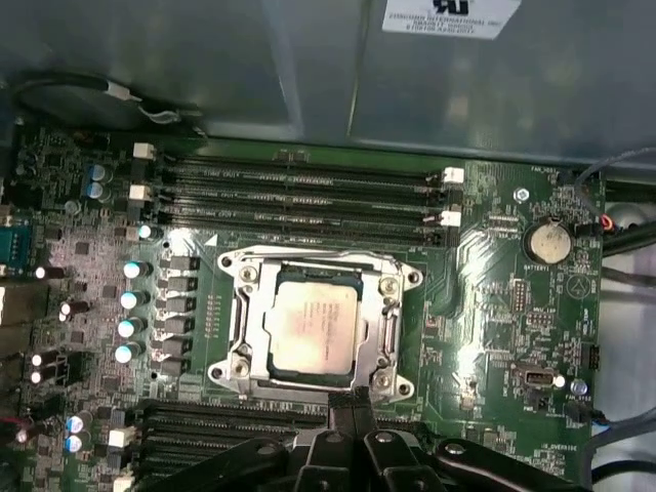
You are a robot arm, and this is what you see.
**Question:** From where this photo was taken, how far away is the spot at pixel (111, 71) in centimetres? Round it.
**Answer:** 15 cm

**Question:** From where this photo was taken, how far away is the cpu cover at (395, 332) in centimetres? Round it.
**Answer:** 20 cm

**Question:** From where this photo was taken, how far away is the spot at pixel (100, 104) in centimetres? Round it.
**Answer:** 18 cm

**Question:** From where this photo was taken, how far away is the spot at pixel (265, 113) in centimetres? Round it.
**Answer:** 18 cm

**Question:** From where this photo was taken, how far away is the spot at pixel (480, 272) in centimetres? Round it.
**Answer:** 21 cm

